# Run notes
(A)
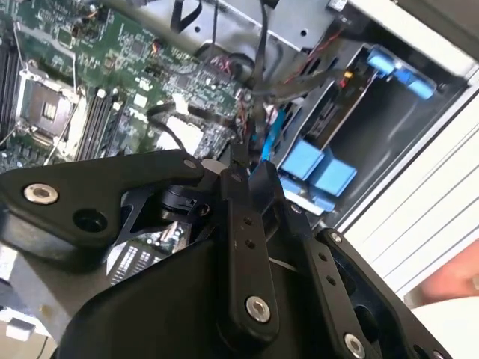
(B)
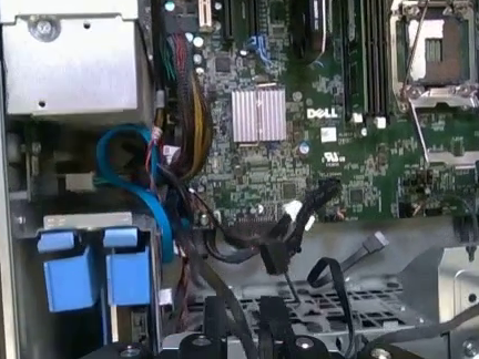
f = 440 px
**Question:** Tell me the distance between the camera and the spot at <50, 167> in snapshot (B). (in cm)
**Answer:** 24.1 cm

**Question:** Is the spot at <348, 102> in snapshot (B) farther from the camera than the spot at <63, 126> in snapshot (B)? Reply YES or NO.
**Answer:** YES

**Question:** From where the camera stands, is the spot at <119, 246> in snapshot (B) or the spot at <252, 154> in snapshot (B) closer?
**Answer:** the spot at <119, 246> in snapshot (B)

